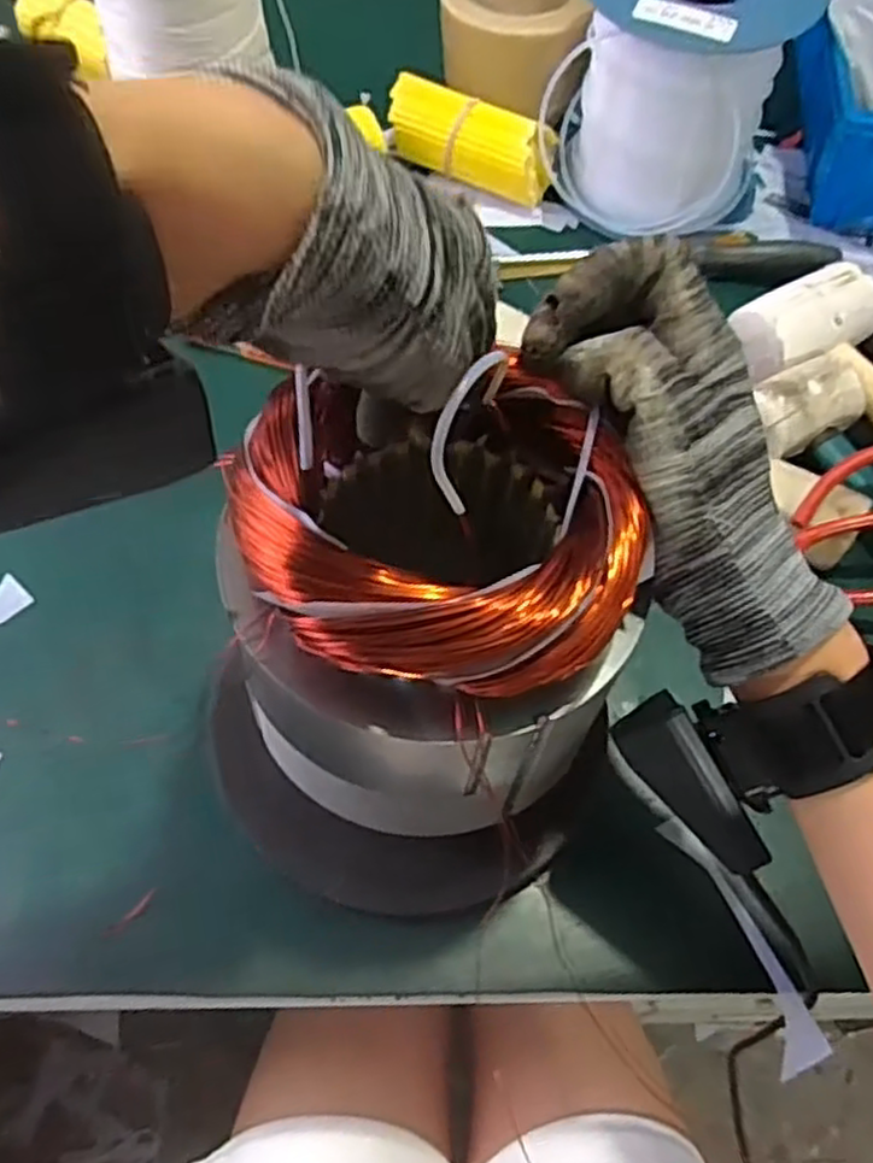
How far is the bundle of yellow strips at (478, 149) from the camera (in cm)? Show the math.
Endpoints: (388, 113), (547, 175)
Physical span ≈ 12.5 cm
Span in pixels = √((547 - 388)² + (175 - 113)²) = 171 px
Focal length ≈ 850 px
Depth = focal length × physical span / span in pixels = 850 × 12.5 / 171 = 62.1 cm
